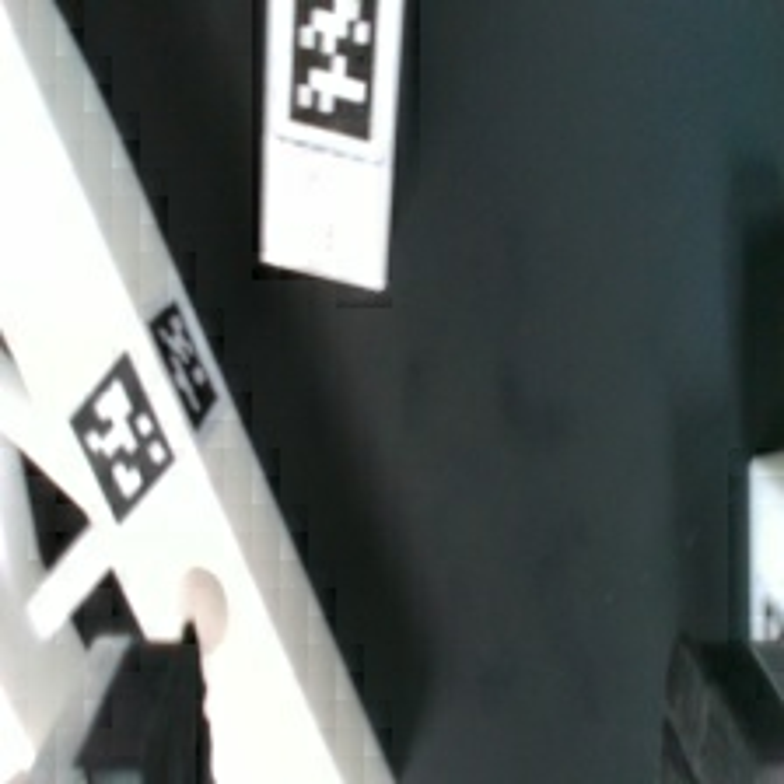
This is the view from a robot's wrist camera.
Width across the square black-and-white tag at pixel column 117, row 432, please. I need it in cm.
1.9cm
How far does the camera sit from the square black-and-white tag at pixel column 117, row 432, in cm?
14.3cm
